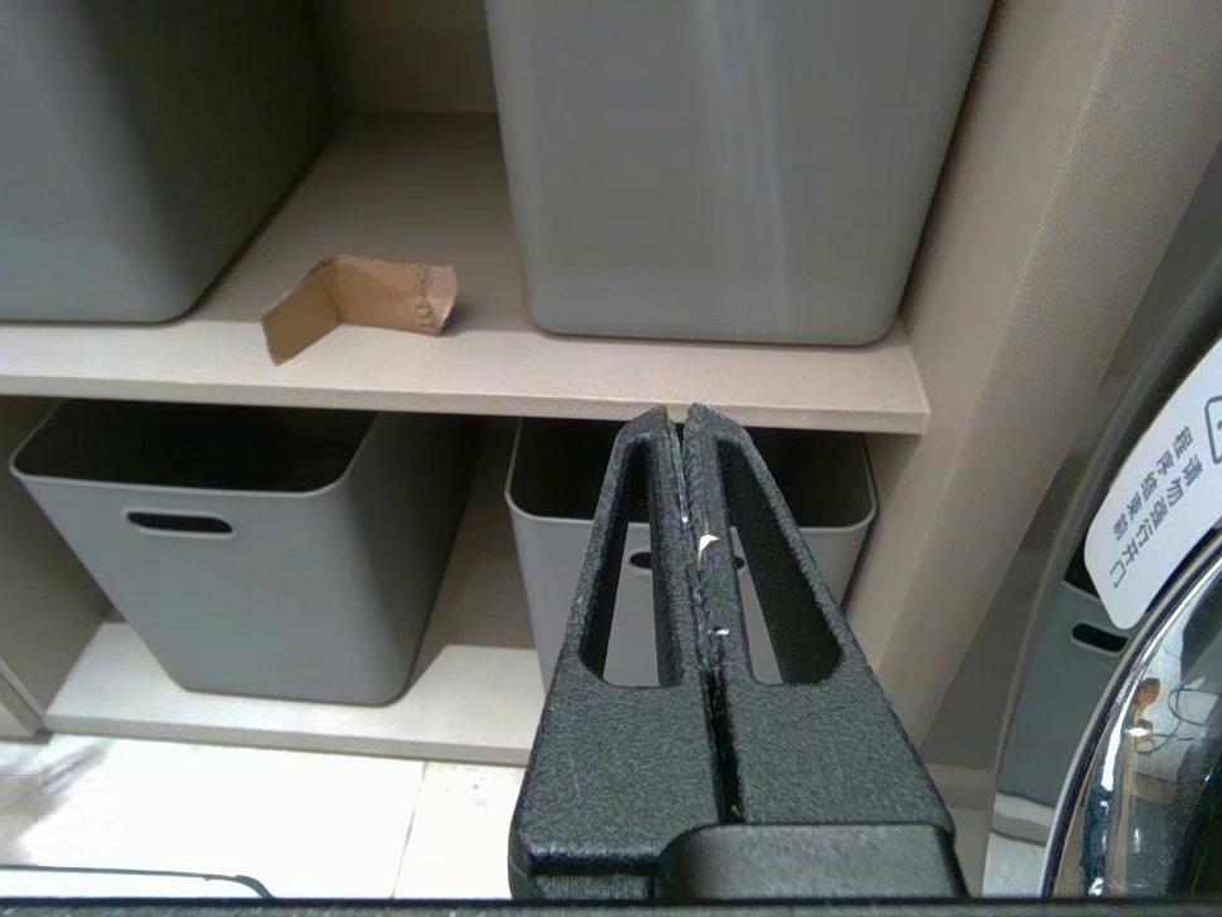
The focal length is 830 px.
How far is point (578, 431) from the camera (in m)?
0.74
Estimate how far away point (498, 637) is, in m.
0.84
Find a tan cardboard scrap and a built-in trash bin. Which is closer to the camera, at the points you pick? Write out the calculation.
Tan cardboard scrap: at (362, 291), depth ≈ 51.9 cm
Built-in trash bin: at (255, 520), depth ≈ 59.6 cm
Compare the depths: 51.9 < 59.6
Closer to the camera: tan cardboard scrap
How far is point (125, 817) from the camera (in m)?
0.74
